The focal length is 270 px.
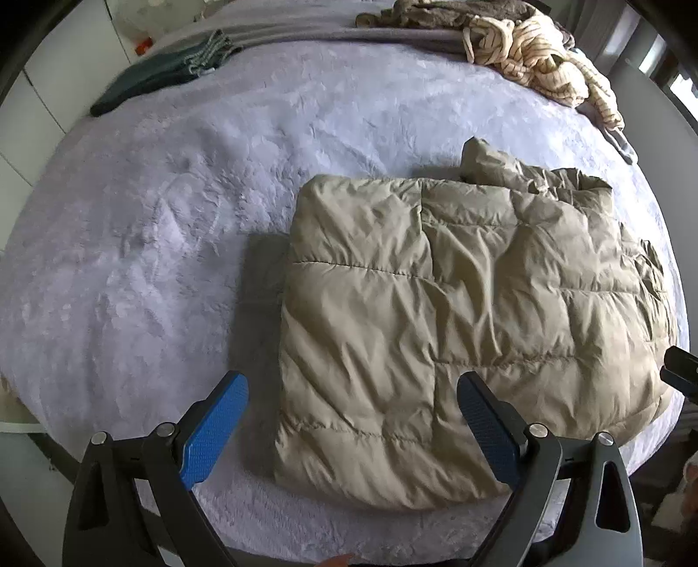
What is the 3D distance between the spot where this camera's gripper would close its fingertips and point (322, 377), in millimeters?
42

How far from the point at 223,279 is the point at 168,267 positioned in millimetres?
68

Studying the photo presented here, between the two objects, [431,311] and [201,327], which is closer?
[431,311]

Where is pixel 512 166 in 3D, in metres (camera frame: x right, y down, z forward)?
(0.189, -0.151, 0.244)

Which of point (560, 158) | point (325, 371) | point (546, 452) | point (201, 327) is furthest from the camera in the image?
point (560, 158)

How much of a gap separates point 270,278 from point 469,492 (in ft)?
0.80

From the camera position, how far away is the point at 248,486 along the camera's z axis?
0.17 m

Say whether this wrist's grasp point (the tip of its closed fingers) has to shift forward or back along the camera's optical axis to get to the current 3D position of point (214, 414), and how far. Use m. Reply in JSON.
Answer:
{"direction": "back", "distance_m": 0.054}

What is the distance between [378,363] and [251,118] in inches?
14.19

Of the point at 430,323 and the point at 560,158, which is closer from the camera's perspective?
the point at 430,323

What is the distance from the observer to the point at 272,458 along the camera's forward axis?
0.18 metres

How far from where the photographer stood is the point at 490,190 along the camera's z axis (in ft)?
0.69

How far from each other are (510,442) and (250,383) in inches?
7.87

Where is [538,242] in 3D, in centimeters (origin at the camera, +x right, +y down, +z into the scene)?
(15.7, -4.5, 18.0)

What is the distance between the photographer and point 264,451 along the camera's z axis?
18.6 centimetres

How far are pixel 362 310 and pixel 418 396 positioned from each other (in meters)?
0.07

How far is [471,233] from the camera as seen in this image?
197 mm

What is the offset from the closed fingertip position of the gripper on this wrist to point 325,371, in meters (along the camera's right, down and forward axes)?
(-0.015, 0.013, 0.036)

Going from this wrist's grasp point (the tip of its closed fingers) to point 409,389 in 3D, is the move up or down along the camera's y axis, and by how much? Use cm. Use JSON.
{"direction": "down", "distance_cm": 2.5}

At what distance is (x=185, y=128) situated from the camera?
293mm

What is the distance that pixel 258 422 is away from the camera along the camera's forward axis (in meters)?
0.20

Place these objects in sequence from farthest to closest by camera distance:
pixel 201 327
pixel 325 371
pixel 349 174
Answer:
1. pixel 349 174
2. pixel 201 327
3. pixel 325 371

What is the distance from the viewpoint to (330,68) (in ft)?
1.20

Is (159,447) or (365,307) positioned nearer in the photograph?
(159,447)

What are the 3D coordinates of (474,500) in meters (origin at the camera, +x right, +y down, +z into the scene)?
(0.091, 0.149, 0.138)

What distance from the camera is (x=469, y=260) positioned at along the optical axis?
0.608 ft

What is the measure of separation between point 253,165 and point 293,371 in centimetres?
24.5
